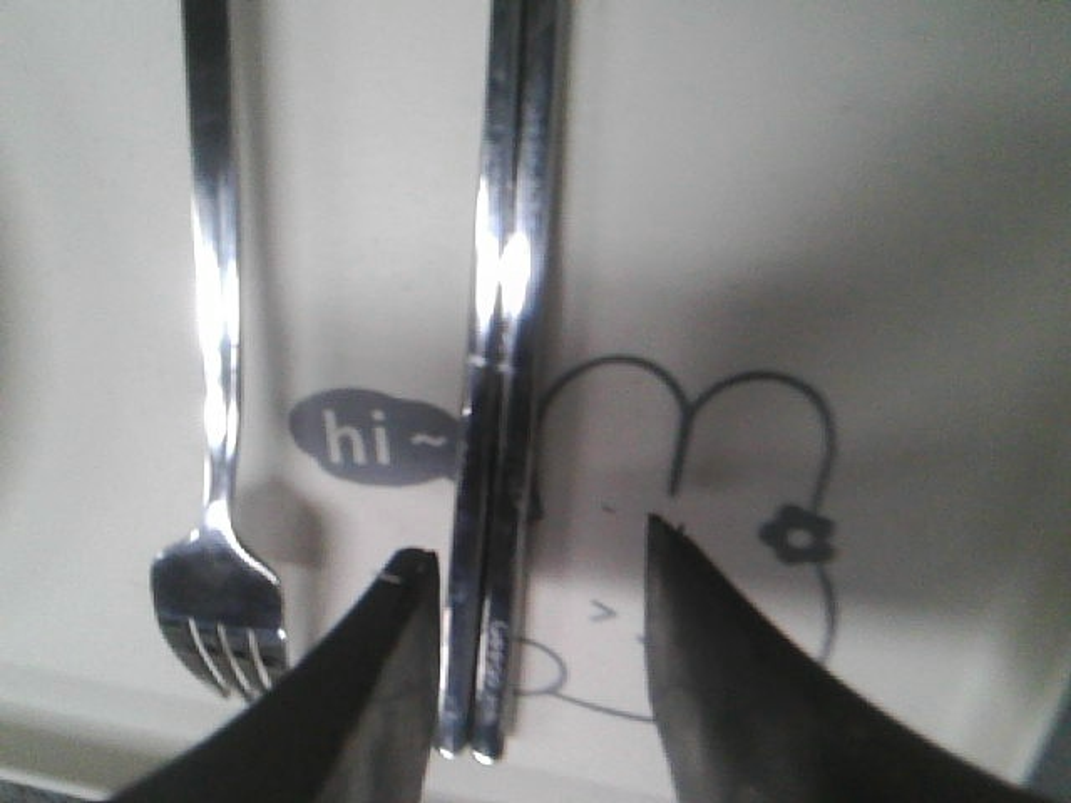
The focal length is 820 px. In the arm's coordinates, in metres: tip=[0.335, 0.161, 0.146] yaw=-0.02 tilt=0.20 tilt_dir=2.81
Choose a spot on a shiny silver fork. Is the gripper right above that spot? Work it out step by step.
Shiny silver fork: at (218, 598)
Spot straight below the gripper: (578, 522)
Error right in the picture ≈ -0.060 m
Error up in the picture ≈ -0.010 m
Picture right, in the arm's axes = (cos(yaw), sin(yaw)) = (cos(-0.02), sin(-0.02)) = (1.000, -0.020)
Picture up, in the arm's axes = (-sin(yaw), cos(yaw)) = (0.020, 1.000)
Move = error right × picture right + error up × picture up = -0.060 × (1.000, -0.020) + (-0.010) × (0.020, 1.000) = (-0.060, -0.009) m
Goal = tip + move = (0.335, 0.161) + (-0.060, -0.009) = (0.275, 0.152) m
Length of the move = √((-0.060)² + (-0.009)²) = 0.061 m
Lined up (within 0.02 m)? 0.061 ≥ 0.02, so no
